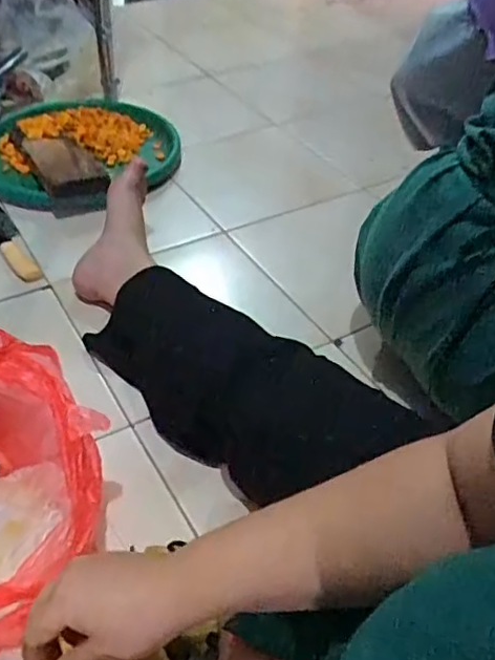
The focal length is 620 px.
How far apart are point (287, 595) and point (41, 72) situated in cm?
126.9

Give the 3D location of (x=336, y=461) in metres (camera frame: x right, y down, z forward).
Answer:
(0.091, 0.134, 0.634)

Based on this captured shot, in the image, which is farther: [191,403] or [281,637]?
[191,403]

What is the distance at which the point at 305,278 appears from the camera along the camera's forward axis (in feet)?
3.61

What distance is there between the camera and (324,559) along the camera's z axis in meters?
0.40

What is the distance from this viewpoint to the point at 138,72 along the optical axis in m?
1.33

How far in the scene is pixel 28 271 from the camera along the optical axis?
3.027 ft

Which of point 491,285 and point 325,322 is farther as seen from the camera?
point 325,322

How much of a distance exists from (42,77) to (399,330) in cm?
102.6

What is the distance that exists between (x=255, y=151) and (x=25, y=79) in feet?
1.71

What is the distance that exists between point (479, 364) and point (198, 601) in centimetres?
39.3

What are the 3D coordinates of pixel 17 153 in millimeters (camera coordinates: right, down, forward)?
(-428, -327, 1147)

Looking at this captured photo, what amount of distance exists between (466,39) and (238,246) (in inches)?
17.87

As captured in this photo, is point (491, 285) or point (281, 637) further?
point (491, 285)

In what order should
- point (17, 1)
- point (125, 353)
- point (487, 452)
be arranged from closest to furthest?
point (487, 452), point (125, 353), point (17, 1)

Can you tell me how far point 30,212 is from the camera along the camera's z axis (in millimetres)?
1025

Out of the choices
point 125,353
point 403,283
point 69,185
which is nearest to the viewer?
point 403,283

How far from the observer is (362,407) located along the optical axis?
611mm

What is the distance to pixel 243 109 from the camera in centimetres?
131.8

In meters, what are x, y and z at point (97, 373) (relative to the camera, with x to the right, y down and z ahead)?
(-0.194, 0.056, 0.793)

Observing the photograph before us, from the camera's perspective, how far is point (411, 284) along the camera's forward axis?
68.6 centimetres

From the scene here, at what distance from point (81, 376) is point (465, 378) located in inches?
18.12

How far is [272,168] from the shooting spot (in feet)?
3.92
